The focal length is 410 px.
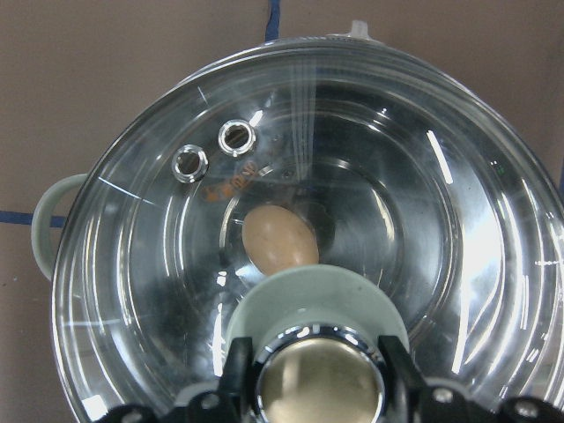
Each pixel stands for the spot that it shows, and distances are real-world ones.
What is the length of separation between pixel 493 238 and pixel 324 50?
0.439 ft

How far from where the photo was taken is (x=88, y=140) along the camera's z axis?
1.113ft

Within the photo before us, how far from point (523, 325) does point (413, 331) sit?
3.39 inches

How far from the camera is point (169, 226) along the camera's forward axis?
0.25m

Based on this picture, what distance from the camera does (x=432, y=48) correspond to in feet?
1.03

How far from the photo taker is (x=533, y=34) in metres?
0.31

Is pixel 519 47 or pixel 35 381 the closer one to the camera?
pixel 519 47

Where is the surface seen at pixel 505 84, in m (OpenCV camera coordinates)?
(0.171, -0.099, 0.316)

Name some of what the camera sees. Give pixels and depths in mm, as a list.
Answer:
- cream-gold knob [317, 388]: 126 mm

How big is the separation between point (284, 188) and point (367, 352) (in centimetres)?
16.9

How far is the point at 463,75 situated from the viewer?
0.32 meters

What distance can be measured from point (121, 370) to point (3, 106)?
259 millimetres

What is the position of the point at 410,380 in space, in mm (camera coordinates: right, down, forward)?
(37, 49, 120)

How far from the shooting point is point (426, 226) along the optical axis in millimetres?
278

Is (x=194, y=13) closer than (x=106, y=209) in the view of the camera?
No

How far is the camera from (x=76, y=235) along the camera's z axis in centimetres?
19.8

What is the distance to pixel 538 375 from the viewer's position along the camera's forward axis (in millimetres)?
199

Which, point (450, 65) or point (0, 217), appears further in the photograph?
point (0, 217)
